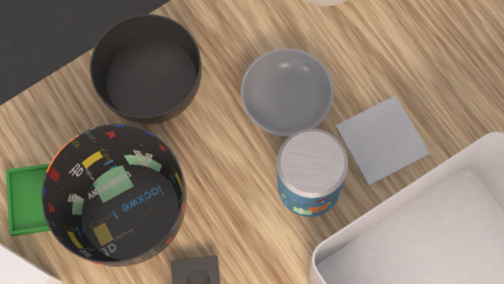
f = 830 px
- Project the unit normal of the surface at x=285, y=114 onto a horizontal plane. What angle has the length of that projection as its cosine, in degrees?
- 90 degrees.
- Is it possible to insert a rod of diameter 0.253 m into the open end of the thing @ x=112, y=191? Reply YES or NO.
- NO.
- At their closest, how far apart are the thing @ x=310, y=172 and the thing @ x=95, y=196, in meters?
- 0.097 m.
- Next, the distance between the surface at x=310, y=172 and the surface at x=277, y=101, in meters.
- 0.160 m.
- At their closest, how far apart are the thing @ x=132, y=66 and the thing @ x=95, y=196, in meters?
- 0.027 m.
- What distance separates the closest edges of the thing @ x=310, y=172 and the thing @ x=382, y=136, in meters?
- 0.024 m.
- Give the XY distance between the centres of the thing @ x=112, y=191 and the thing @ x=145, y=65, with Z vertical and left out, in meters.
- 0.161 m.
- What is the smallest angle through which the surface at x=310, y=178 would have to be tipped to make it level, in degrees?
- 0 degrees.
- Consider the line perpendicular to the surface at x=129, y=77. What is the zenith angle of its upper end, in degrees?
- 0 degrees.
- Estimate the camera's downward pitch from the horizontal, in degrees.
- 74 degrees.
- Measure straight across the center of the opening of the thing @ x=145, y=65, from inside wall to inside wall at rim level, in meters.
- 0.123 m.
